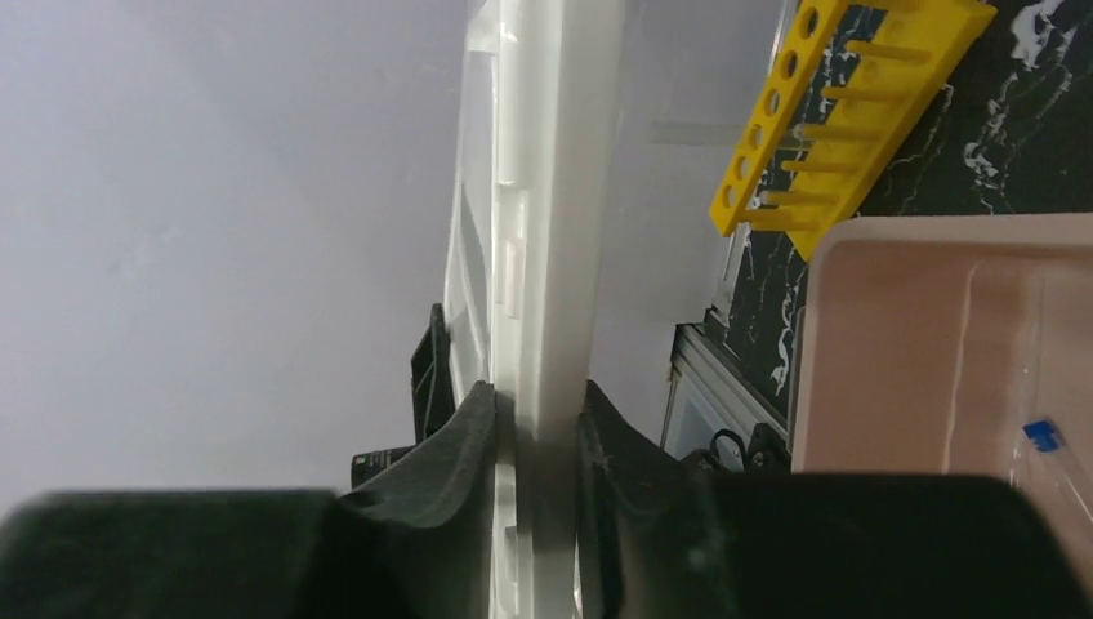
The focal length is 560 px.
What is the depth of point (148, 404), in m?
0.713
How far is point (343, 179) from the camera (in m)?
0.642
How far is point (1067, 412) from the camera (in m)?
0.328
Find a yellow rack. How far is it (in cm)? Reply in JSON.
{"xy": [927, 31], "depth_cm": 40.2}
